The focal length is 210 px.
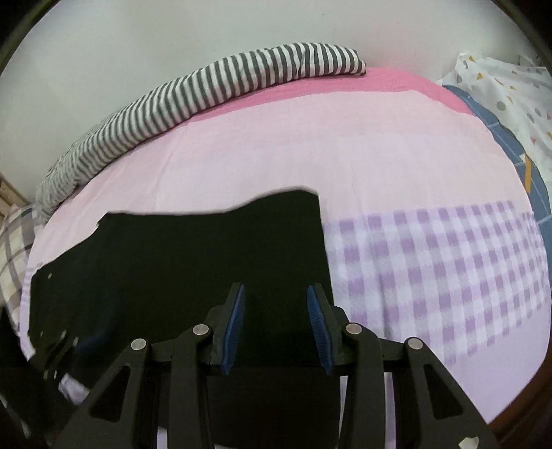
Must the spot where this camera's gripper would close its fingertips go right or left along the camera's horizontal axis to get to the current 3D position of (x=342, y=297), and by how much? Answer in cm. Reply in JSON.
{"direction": "right", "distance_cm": 4.8}

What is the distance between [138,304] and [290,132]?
263 mm

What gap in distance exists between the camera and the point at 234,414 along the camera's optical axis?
4.09 inches

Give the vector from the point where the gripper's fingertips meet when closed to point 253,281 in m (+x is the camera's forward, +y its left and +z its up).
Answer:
(0.026, 0.018, 0.001)

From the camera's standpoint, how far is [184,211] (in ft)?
0.733

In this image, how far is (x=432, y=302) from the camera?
12.6cm

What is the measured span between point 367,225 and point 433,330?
10.6 cm

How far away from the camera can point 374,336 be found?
69mm

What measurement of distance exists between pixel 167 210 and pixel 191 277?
10.9 cm

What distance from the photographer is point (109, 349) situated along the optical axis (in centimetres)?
14.5

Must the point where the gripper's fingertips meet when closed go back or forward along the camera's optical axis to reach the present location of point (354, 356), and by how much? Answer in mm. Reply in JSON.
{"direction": "back", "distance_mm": 65}

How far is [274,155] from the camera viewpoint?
0.772 ft

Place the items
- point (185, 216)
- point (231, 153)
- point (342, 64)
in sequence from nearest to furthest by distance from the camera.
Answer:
point (185, 216)
point (231, 153)
point (342, 64)

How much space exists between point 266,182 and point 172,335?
172 millimetres

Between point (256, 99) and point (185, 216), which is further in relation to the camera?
point (256, 99)

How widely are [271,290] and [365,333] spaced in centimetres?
8.6

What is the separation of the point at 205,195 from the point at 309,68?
1.006 ft

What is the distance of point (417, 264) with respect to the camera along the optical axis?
143mm

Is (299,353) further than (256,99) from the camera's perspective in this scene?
No

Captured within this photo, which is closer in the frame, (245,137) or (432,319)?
(432,319)

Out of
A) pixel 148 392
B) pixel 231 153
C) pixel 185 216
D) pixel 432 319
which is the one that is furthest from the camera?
pixel 231 153

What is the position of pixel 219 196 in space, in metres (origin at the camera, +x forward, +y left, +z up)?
(0.221, 0.061, 0.040)

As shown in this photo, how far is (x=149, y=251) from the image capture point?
0.627 feet

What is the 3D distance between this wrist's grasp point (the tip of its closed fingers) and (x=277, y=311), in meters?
0.020

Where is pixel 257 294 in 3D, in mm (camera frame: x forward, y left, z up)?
(149, 13, -44)

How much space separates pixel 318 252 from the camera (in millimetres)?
156

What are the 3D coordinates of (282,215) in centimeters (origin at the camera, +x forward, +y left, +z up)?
(18.0, -0.5, 1.6)
